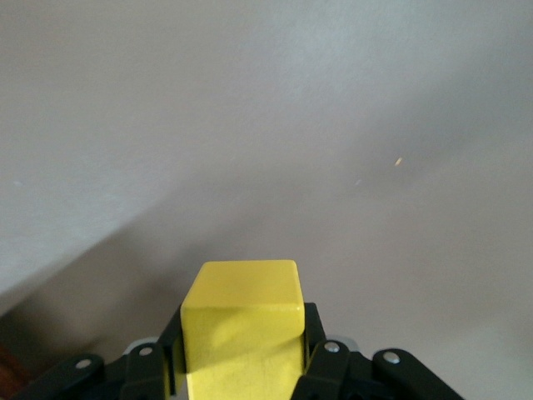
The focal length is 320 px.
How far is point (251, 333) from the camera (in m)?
0.13
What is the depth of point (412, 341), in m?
0.38
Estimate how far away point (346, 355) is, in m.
0.11
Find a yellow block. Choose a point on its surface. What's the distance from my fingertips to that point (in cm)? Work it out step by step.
Where the fingertips would meet: pixel (247, 318), depth: about 16.4 cm
Yellow block: pixel (243, 318), depth: about 12.7 cm
Ahead = object depth - fingertip depth = 12.7 - 16.4 = -3.7 cm
Right of the fingertips: about 0.1 cm
Down from the fingertips: about -1.4 cm
Straight-line distance = sqrt(ahead^2 + right^2 + down^2) = sqrt((-3.7)^2 + 0.1^2 + (-1.4)^2) = 4.0 cm
